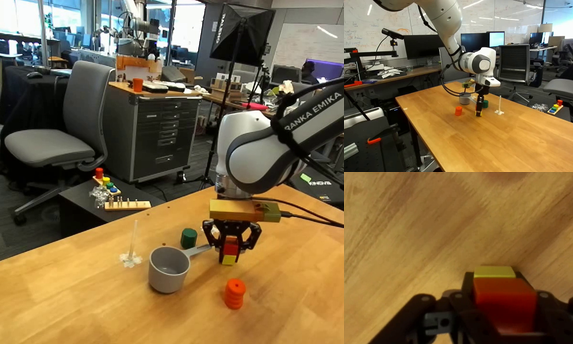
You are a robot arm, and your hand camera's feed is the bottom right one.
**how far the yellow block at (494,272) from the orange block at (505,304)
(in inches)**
1.5 inches.

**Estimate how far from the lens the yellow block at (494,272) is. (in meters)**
0.159 meters.

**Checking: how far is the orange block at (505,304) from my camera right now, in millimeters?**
123 millimeters.

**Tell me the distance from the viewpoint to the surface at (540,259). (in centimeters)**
16.8 centimeters.

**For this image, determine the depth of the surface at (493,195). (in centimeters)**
16.2 centimeters.

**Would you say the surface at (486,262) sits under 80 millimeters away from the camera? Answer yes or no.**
No.

